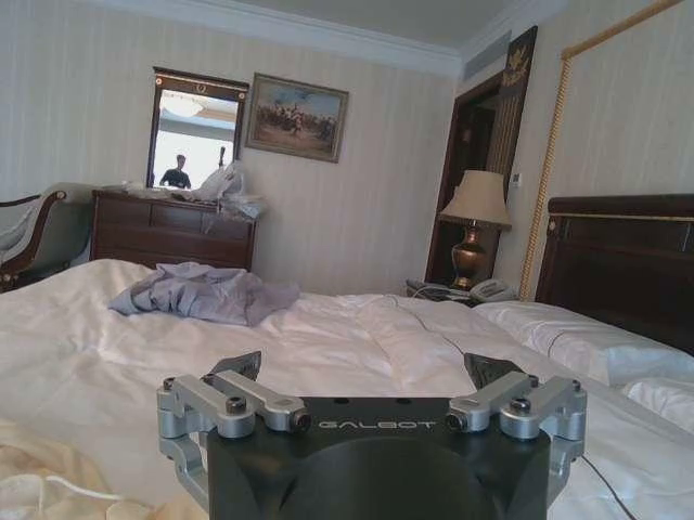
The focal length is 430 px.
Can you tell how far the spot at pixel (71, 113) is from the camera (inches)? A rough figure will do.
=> 131in
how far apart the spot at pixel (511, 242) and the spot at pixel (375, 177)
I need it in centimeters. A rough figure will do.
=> 151cm
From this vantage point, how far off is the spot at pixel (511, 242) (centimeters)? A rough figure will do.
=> 257cm
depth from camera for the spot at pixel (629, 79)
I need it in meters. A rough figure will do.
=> 1.82m
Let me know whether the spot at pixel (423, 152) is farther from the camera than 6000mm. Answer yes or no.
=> no
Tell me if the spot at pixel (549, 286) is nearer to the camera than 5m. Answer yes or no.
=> yes
